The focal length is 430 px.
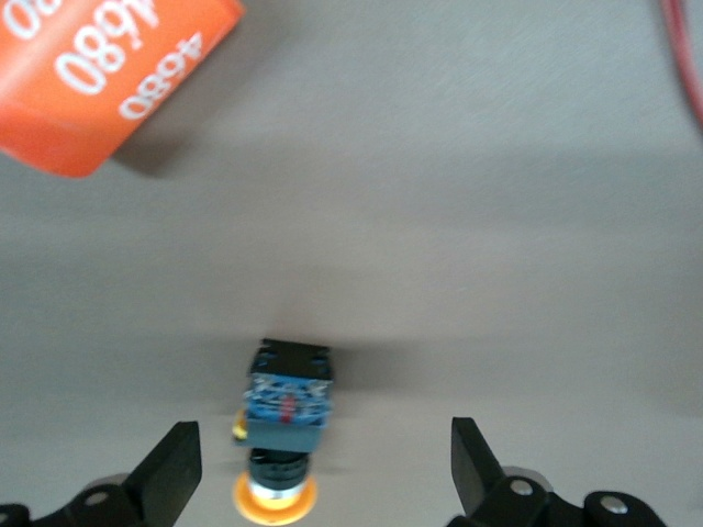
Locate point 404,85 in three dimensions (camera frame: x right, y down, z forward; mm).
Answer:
(19, -71, 165)

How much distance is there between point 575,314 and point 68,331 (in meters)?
0.238

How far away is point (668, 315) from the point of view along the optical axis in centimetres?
21.0

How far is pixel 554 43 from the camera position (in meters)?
0.163

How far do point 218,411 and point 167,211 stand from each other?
0.339 feet

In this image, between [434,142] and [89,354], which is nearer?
[434,142]

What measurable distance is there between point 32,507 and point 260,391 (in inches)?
6.19

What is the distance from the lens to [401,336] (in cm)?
20.4

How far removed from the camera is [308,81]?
16.3 centimetres

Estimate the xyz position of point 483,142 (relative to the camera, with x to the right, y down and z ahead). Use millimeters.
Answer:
(53, -52, 175)

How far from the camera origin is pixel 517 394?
221mm

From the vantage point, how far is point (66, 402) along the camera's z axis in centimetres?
20.4

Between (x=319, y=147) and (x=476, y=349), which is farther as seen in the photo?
(x=476, y=349)

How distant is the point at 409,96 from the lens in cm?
16.7

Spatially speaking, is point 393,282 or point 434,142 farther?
point 393,282

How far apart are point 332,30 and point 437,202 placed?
0.079 meters

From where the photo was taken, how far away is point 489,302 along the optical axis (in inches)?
7.90

